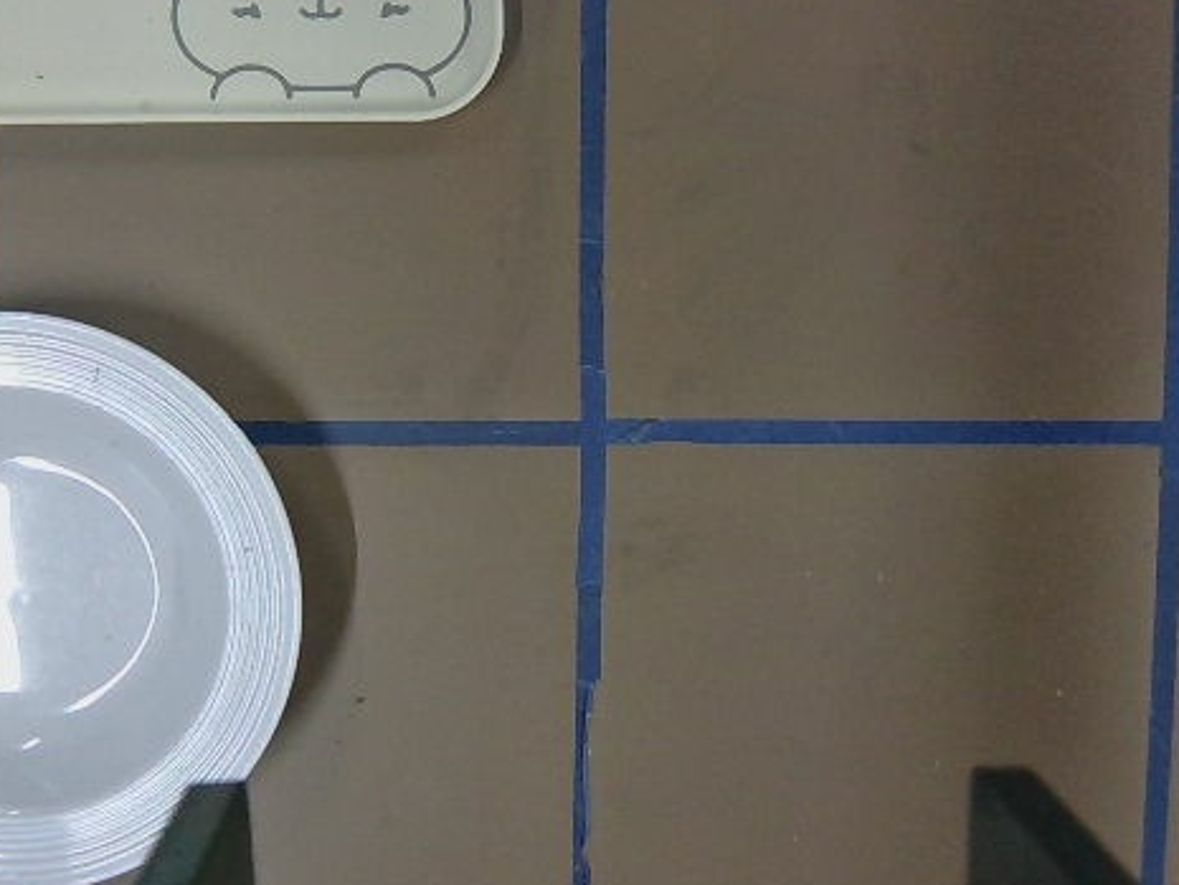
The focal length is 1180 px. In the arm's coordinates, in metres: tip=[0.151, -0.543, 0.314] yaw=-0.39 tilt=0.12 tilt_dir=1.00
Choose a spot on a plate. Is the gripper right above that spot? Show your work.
Plate: pixel (6, 576)
Where the gripper would land: (532, 522)
Offset right in the picture ≈ -0.209 m
Offset up in the picture ≈ -0.016 m
Picture right, in the arm's axes = (cos(yaw), sin(yaw)) = (cos(-0.39), sin(-0.39)) = (0.925, -0.380)
Picture up, in the arm's axes = (-sin(yaw), cos(yaw)) = (0.380, 0.925)
Move = offset right × picture right + offset up × picture up = -0.209 × (0.925, -0.380) + (-0.016) × (0.380, 0.925) = (-0.199, 0.065) m
Target = tip + move = (0.151, -0.543) + (-0.199, 0.065) = (-0.048, -0.478) m
Distance to move = √((-0.199)² + 0.065²) = 0.209 m
Lined up (within 0.02 m)? 0.209 ≥ 0.02, so no
